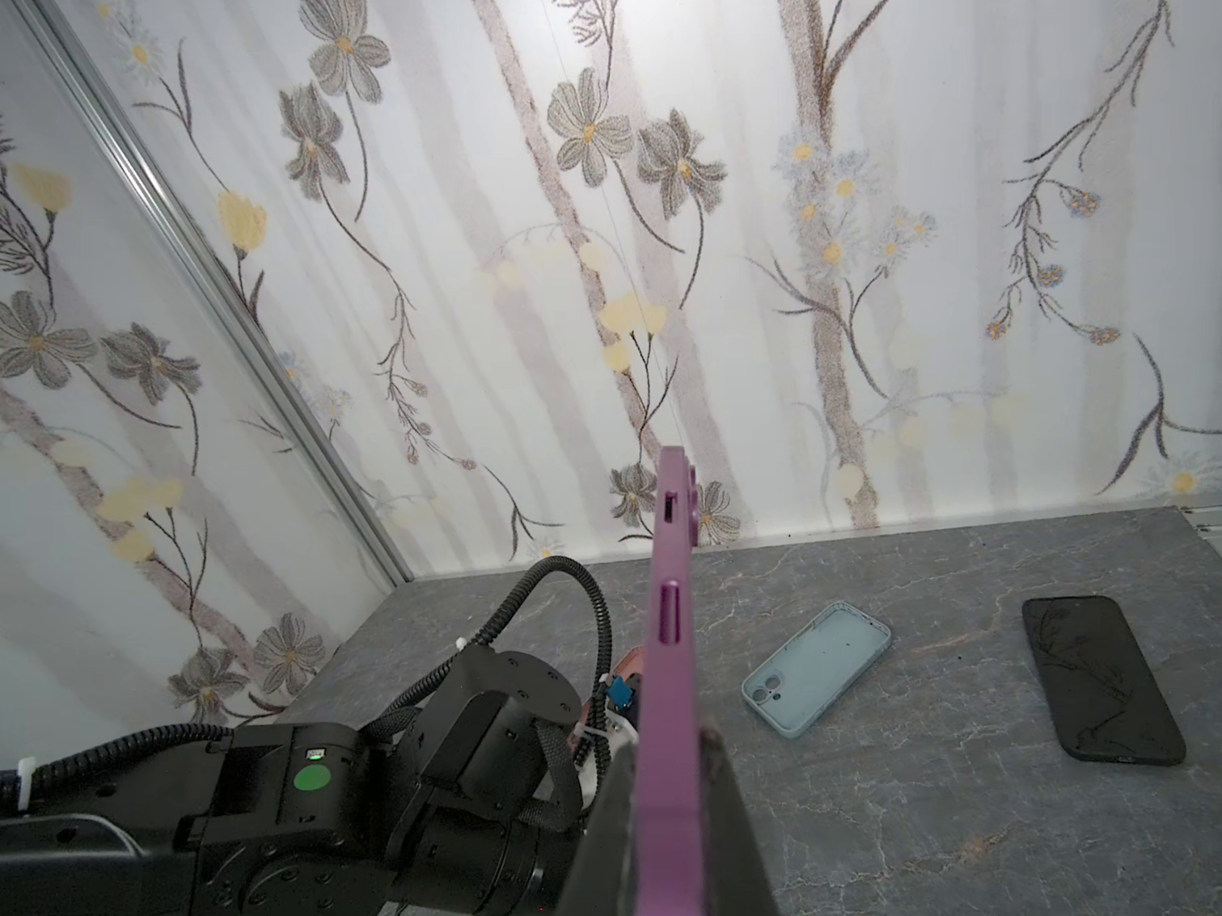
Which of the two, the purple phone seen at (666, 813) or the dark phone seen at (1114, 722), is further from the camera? the dark phone
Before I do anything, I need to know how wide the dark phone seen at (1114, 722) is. roughly 8.4 cm
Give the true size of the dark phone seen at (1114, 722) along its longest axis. roughly 14.3 cm
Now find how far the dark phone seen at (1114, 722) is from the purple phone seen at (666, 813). roughly 49.9 cm
